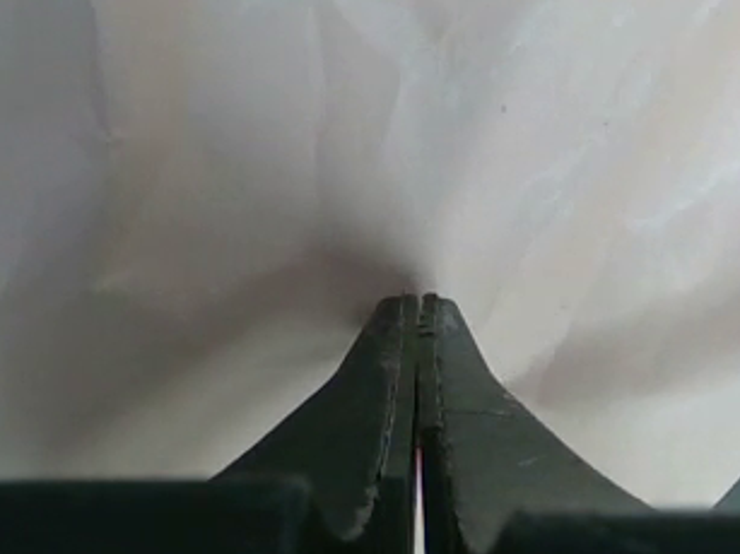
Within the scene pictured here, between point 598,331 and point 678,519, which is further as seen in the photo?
point 598,331

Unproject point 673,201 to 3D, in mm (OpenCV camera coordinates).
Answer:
(64, -16, 196)

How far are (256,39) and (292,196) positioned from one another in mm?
26

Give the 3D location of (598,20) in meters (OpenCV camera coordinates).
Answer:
(0.042, -0.047, 0.167)

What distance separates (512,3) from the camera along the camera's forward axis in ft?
0.513

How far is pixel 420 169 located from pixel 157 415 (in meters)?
0.061

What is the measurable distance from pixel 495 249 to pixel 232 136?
0.058 metres

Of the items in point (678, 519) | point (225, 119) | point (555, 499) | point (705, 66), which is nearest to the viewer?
point (678, 519)

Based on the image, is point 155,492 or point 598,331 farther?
point 598,331

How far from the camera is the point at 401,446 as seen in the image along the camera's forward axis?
89 mm

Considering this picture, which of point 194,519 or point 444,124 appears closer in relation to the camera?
point 194,519

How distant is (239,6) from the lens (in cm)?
13.8

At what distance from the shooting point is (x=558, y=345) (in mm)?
198

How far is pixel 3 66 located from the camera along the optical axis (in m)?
0.130

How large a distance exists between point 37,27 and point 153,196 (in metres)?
0.031

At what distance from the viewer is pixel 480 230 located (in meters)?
0.174

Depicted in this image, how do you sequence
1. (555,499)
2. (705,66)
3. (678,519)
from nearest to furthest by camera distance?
(678,519), (555,499), (705,66)

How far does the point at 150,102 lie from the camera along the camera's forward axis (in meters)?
0.139

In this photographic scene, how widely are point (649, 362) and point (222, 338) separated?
10.2cm

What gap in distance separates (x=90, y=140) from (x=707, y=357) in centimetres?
15.0

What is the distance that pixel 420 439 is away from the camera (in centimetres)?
9.0

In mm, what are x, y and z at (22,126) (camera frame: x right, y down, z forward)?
(-49, -21, 134)

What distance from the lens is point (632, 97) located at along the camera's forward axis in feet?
0.585
